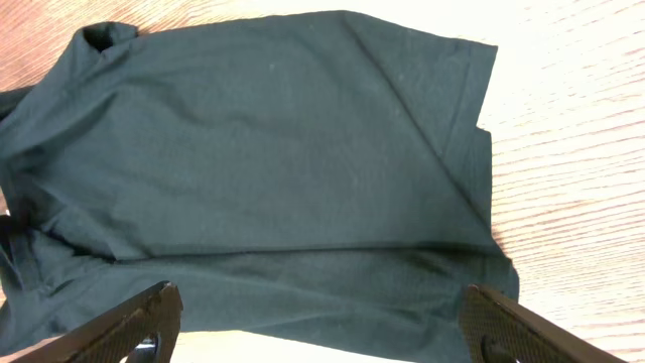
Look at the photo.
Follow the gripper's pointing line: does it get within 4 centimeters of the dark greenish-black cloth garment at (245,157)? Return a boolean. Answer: False
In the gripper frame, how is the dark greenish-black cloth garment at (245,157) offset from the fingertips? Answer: Left by 7.7 centimeters, down by 4.7 centimeters, forward by 24.1 centimeters
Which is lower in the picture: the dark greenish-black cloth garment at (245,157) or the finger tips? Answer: The finger tips
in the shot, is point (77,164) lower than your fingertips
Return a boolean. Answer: False
